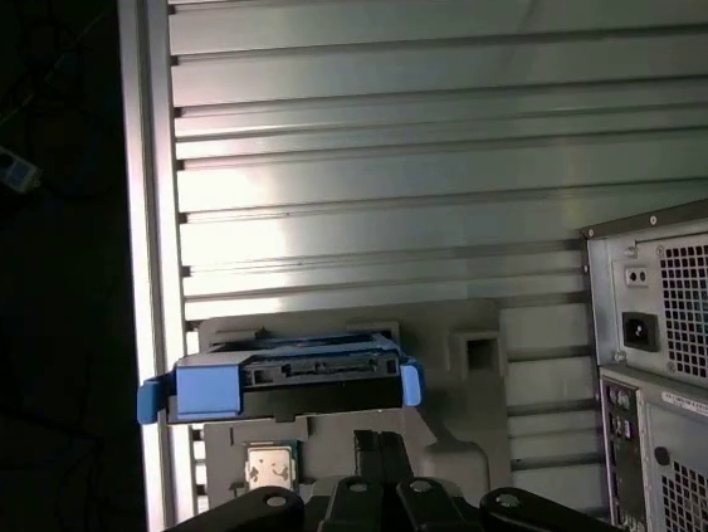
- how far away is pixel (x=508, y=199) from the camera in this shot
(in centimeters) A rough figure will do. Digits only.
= 37
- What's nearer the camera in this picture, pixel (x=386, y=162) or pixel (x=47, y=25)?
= pixel (x=386, y=162)
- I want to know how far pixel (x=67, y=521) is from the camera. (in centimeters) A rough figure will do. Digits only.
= 116
